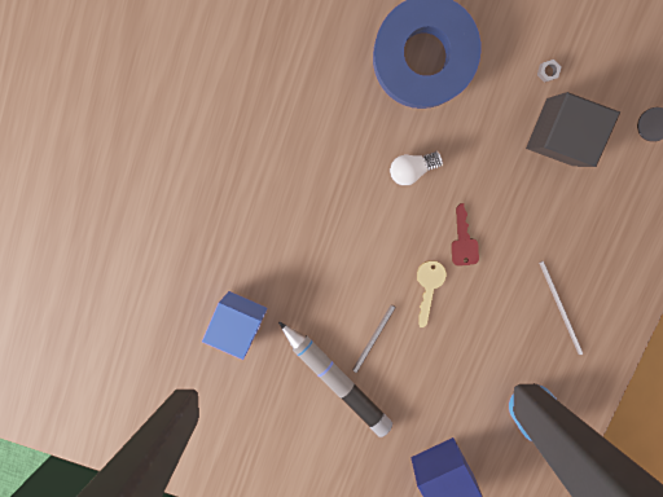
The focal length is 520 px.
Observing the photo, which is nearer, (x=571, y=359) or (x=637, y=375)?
(x=571, y=359)

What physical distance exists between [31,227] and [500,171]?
1.167ft

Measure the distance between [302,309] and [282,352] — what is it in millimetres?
38

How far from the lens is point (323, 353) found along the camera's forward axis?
397 millimetres

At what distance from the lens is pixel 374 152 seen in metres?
0.380

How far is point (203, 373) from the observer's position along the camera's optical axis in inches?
16.22

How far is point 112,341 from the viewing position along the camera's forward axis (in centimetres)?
40.9

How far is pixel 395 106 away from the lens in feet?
1.226

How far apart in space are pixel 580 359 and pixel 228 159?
1.018ft

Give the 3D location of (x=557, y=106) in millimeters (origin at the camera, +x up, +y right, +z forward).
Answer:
(94, 149, 342)

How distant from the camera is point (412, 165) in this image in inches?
14.19

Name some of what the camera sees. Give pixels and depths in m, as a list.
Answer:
- bulb (413, 167): 0.360 m
- cube (235, 325): 0.370 m
- key (429, 284): 0.391 m
- marker (338, 381): 0.394 m
- block (573, 130): 0.337 m

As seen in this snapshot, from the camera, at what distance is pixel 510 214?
385 millimetres

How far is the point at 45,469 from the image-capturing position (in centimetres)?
78.3

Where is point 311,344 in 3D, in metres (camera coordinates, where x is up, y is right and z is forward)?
(-0.073, -0.015, 0.393)

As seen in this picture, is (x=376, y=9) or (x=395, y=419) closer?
(x=376, y=9)

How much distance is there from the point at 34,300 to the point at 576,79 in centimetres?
43.9

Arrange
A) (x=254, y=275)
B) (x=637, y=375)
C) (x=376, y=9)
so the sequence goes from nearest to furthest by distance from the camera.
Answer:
(x=376, y=9), (x=254, y=275), (x=637, y=375)
